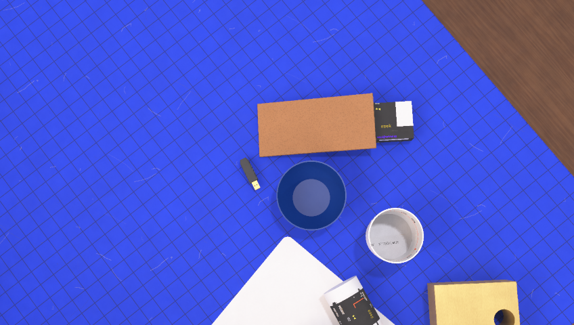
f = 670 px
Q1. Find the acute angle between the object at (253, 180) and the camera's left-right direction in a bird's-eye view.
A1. Approximately 63°.

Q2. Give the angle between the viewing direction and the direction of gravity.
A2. Approximately 7°.

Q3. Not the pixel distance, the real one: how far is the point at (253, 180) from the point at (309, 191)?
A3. Approximately 0.082 m.

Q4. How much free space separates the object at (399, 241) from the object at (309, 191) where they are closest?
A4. Approximately 0.040 m.

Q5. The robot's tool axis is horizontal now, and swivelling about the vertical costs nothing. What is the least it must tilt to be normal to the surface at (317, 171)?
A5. Approximately 29°.

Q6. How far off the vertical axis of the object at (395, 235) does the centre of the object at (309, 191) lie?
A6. Approximately 0.123 m.

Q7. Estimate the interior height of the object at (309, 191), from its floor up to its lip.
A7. Approximately 0.045 m.

